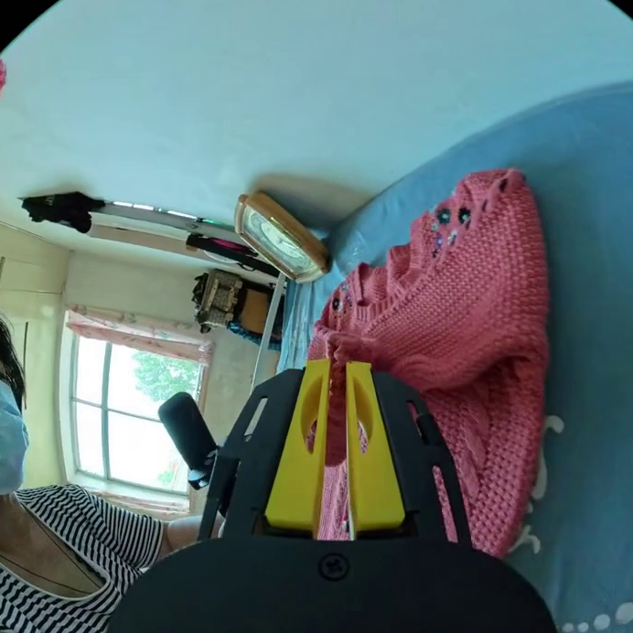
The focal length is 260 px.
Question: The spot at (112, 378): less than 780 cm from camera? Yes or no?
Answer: yes

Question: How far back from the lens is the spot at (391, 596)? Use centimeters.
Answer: 2.8 cm

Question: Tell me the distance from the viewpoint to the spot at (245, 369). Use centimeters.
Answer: 361.6 cm

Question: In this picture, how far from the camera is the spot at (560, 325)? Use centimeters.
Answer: 17.3 cm

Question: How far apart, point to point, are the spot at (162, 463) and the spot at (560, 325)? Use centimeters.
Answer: 495.5 cm

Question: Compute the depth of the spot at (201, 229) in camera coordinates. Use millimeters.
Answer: 1279 mm

